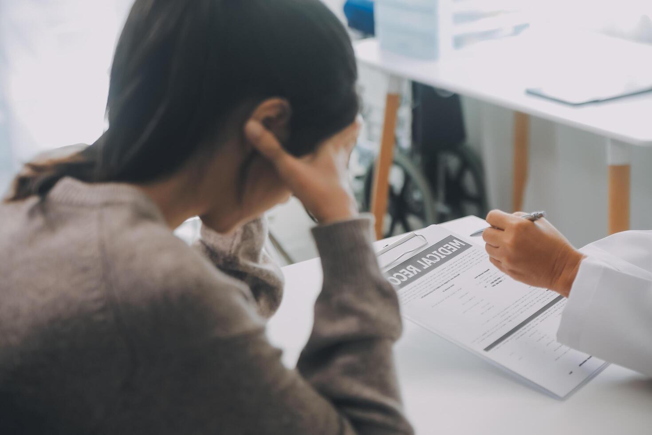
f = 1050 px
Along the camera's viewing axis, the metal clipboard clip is 128.2cm out.
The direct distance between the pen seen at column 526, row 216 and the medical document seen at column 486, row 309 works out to 11.6cm.
